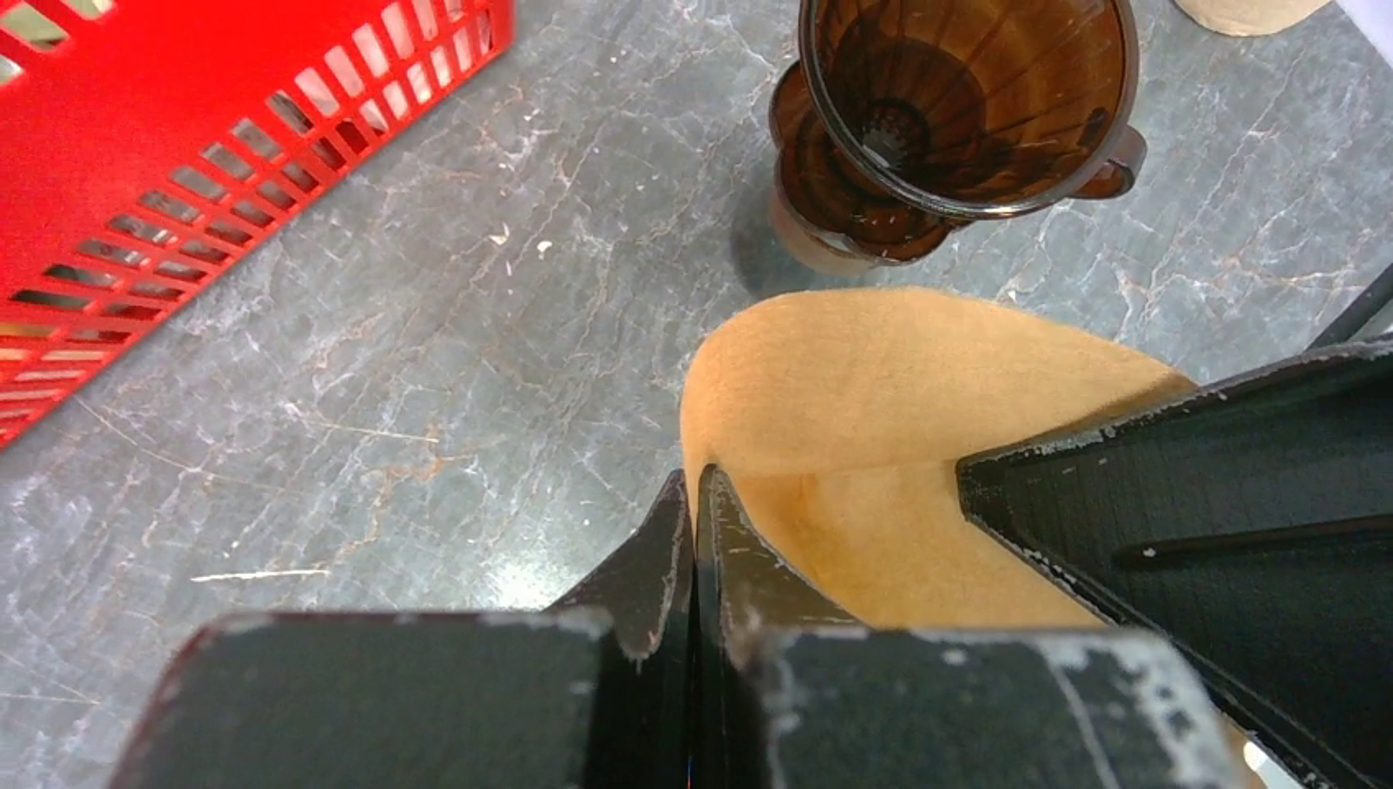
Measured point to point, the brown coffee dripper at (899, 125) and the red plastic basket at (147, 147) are 282 mm apart.
